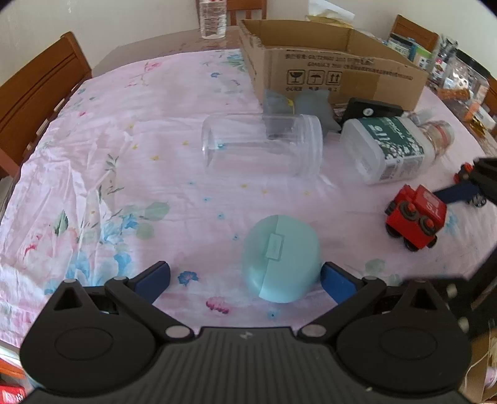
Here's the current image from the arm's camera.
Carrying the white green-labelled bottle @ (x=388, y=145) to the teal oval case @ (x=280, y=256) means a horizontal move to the left in the frame.
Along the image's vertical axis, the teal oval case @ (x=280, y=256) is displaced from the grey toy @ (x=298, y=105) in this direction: down.
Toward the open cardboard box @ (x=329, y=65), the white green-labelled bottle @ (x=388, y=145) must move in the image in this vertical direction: up.
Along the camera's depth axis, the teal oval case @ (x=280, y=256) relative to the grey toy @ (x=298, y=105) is closer.
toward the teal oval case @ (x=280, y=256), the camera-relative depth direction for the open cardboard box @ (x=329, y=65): closer
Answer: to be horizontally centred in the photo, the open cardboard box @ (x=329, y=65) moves left.
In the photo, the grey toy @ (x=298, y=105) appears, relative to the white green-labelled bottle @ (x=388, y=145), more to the left.
